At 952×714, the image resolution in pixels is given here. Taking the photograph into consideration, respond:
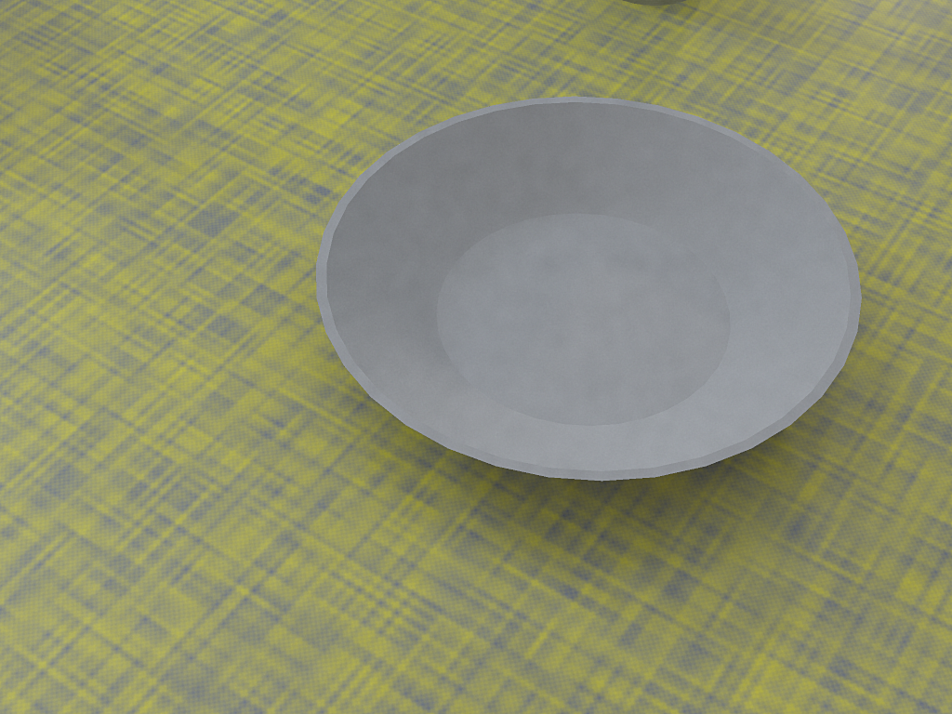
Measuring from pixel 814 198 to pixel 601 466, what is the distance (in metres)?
0.120

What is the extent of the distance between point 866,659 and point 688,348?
0.105 metres

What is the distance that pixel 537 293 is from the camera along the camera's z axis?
1.410 feet

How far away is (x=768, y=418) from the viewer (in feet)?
1.227

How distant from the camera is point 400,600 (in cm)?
36.3

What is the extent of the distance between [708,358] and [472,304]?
0.071 meters

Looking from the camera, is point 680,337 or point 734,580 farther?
point 680,337

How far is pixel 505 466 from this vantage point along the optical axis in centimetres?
36.1

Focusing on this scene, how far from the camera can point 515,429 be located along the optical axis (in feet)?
1.274

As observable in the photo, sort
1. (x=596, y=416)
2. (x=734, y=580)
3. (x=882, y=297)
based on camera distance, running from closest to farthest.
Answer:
(x=734, y=580) → (x=596, y=416) → (x=882, y=297)

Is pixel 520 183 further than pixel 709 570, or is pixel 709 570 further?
pixel 520 183

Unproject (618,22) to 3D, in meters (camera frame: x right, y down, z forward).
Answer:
(0.053, -0.123, 0.529)

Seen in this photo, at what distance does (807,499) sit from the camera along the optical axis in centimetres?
38.3

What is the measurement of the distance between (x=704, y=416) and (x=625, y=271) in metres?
0.064

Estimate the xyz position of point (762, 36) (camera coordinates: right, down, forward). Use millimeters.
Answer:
(104, -117, 523)

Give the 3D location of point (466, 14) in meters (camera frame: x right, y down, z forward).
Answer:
(-0.004, -0.127, 0.533)

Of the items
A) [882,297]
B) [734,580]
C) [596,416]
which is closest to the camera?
[734,580]

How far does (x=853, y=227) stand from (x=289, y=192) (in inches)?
7.12

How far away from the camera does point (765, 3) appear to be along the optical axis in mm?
537

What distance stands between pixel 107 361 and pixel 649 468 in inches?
6.42

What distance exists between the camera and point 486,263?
0.438m

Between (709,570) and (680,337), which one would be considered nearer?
(709,570)

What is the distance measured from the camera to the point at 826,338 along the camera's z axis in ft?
1.293
